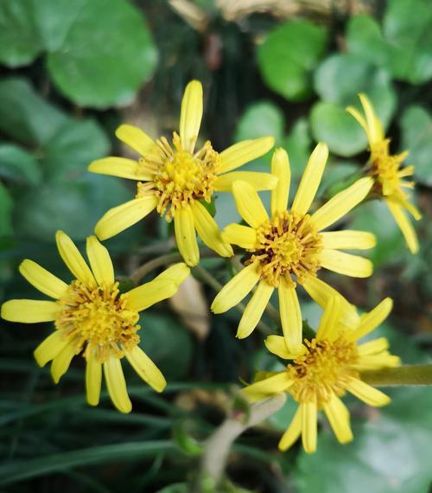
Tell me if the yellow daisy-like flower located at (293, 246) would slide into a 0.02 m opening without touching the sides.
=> No
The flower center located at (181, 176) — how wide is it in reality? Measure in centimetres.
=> I'd say 1.9 cm.
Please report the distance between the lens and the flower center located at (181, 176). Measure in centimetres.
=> Depth: 20.6 cm.
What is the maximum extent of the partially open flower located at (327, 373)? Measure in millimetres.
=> About 44 mm, I think.
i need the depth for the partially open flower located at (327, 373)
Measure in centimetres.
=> The depth is 20.5 cm.
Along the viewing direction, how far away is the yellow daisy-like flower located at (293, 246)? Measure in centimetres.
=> I'd say 20.2 cm.
